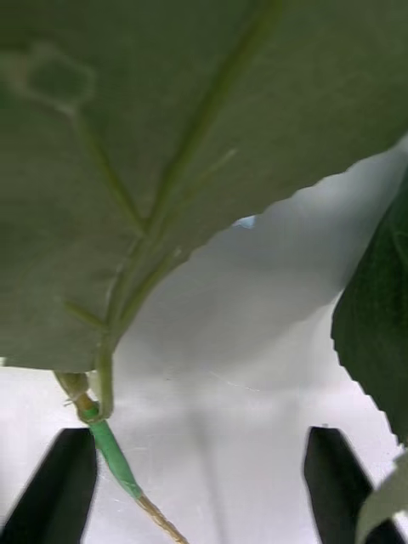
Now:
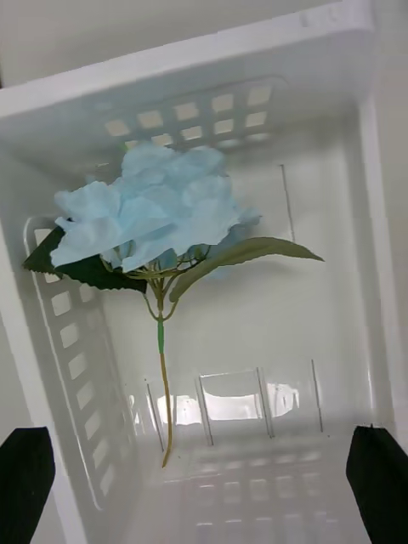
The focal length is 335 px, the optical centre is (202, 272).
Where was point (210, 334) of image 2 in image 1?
out of view
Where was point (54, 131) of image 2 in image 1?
out of view
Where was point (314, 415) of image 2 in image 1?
out of view
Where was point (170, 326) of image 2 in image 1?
out of view
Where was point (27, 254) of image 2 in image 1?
out of view
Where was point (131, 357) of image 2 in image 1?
out of view
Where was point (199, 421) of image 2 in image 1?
out of view
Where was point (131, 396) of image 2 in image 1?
out of view
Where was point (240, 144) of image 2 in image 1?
out of view
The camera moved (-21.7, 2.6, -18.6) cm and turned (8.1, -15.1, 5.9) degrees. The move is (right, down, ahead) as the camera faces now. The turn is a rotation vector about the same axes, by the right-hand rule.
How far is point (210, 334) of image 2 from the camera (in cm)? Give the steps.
Same point in image 1: out of view, so can't triangulate
Depth by eye ≈ 31.4 cm
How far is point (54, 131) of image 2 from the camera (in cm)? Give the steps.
Same point in image 1: out of view, so can't triangulate
Depth by eye ≈ 21.2 cm
